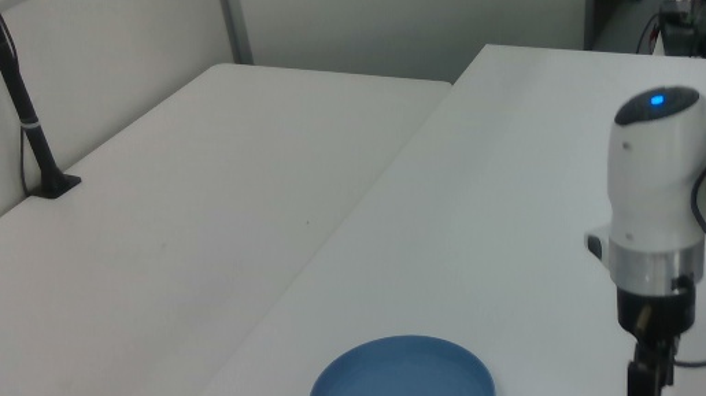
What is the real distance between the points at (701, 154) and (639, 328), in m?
0.182
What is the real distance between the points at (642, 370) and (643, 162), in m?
0.205
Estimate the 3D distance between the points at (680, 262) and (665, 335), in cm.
8.3
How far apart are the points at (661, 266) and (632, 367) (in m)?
0.107
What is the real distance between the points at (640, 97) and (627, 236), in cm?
12.3
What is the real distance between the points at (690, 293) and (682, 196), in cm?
11.6
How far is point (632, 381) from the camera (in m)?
0.800
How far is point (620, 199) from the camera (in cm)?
74.5
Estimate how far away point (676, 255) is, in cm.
75.0
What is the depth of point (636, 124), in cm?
70.7
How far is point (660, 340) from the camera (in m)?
0.803
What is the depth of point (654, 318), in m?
0.793
